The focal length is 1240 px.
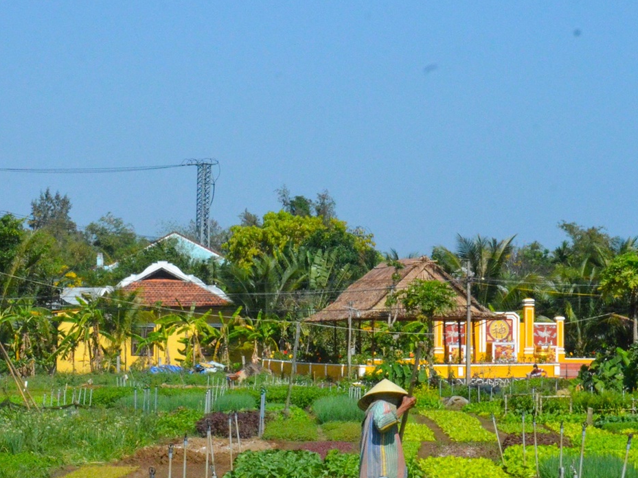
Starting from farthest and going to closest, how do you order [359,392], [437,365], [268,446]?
[437,365], [359,392], [268,446]

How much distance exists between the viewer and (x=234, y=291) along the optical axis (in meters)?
44.5

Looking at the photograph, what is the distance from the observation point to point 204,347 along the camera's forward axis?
49499 mm

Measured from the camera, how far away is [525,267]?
70.2m

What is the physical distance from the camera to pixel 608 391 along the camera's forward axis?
31361 millimetres

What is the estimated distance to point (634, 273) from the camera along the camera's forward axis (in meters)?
33.5

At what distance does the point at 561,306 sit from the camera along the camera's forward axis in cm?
5153

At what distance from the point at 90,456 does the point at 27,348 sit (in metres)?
19.5

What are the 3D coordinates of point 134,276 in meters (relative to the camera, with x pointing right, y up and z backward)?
(-8.36, -1.70, -56.54)

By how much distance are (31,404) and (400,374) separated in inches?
395

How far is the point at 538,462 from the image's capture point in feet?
61.2

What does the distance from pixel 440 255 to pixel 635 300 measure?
17.2m

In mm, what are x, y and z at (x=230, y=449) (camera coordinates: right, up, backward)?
(-1552, -3699, -21637)

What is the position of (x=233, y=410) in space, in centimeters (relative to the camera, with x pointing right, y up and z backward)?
(-197, -394, -2836)

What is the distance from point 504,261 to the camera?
48282 millimetres

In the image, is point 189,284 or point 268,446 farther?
point 189,284

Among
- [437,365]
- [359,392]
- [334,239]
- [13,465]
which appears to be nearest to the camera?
[13,465]

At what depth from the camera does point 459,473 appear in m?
18.0

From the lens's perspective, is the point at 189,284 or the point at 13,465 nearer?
the point at 13,465

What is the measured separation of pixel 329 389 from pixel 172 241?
34.7 meters

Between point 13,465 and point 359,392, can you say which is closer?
point 13,465

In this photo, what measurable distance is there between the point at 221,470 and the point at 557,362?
80.4ft

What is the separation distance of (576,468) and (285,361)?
27.3 metres
